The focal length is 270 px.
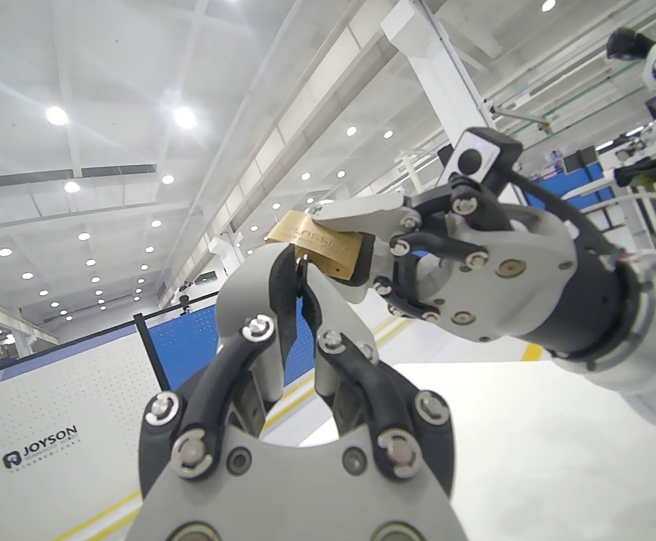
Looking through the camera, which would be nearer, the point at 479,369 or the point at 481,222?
the point at 481,222

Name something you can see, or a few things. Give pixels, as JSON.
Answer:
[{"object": "small silver key", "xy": [300, 262]}]

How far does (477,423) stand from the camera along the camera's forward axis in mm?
421

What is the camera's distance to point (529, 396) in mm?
431

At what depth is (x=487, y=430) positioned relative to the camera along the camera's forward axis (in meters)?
0.399

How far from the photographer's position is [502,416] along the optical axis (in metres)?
0.413

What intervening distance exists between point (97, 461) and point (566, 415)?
7.557 feet

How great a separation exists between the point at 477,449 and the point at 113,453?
7.097ft

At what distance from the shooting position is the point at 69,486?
4.463 feet

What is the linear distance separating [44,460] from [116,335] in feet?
2.669

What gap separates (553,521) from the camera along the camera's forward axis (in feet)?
0.800

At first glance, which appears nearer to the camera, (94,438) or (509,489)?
(509,489)

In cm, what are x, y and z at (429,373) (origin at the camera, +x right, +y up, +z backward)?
(23.4, -23.7, -63.8)

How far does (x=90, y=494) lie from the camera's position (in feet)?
4.634

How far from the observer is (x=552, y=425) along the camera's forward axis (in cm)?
35.8

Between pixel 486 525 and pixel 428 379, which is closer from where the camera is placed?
pixel 486 525

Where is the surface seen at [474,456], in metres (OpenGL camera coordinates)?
(0.196, -0.248, -0.363)

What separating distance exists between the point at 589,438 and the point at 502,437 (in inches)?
3.84
